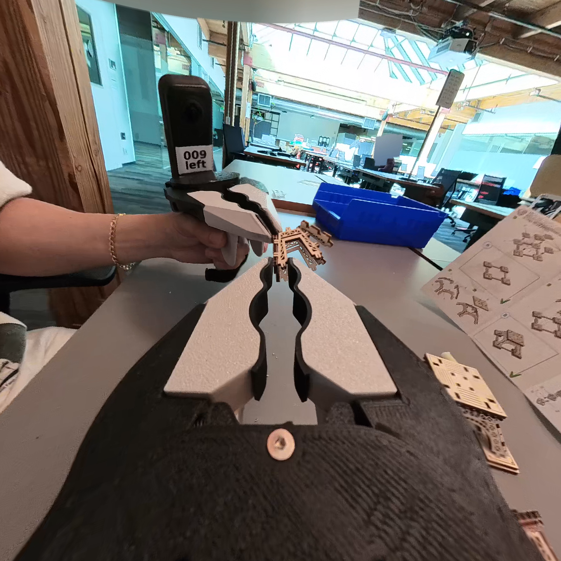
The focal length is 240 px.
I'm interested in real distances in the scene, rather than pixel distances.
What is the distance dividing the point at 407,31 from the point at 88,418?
6.264m

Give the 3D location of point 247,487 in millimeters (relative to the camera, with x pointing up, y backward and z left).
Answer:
(-38, -44, 6)

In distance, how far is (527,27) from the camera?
388.9cm

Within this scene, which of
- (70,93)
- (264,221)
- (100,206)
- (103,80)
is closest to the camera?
(264,221)

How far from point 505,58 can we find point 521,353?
6766 millimetres

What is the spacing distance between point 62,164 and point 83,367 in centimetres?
69.1

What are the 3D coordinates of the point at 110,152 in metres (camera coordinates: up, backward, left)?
(2.079, -3.811, 2.751)

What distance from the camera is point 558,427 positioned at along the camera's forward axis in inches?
8.36

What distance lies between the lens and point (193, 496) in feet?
0.140

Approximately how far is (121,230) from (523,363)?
48.8 cm

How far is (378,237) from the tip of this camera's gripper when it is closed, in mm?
521

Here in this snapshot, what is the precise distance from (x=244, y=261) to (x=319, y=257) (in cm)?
14.8

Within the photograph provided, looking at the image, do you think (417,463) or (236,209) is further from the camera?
(236,209)

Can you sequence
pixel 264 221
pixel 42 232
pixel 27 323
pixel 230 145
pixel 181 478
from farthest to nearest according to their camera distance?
1. pixel 230 145
2. pixel 27 323
3. pixel 42 232
4. pixel 264 221
5. pixel 181 478

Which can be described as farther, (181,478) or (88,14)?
(88,14)

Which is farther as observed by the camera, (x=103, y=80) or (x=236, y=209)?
(x=103, y=80)

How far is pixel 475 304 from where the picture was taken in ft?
1.065

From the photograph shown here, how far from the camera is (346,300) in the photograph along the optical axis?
0.097 meters

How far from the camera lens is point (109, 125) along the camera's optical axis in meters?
3.738

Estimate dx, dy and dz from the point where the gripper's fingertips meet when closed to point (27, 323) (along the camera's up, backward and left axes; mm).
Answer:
(-209, -919, 1152)

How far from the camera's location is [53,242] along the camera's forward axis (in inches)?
10.85

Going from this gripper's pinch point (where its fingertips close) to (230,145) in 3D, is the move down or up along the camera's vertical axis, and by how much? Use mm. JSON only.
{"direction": "up", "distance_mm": 1709}

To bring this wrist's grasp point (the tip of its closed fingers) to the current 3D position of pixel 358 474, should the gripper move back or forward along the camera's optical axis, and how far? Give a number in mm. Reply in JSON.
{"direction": "back", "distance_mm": 107}

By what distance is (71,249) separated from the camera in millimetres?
282

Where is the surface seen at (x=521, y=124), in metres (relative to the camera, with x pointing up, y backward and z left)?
(3.199, -4.839, -4.959)

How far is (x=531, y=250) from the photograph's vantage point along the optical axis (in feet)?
0.968

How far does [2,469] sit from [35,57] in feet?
2.569
